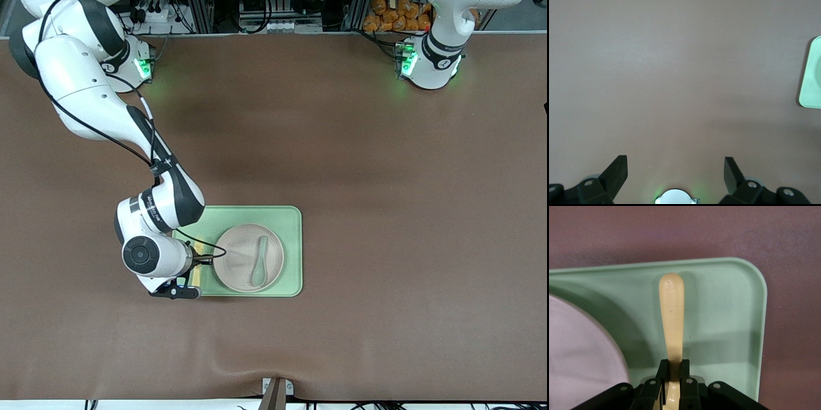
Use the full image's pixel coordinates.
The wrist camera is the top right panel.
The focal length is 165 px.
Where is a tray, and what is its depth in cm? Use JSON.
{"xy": [810, 76], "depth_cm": 62.3}
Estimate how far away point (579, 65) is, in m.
0.652
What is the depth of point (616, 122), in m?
0.691
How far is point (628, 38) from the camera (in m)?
0.626
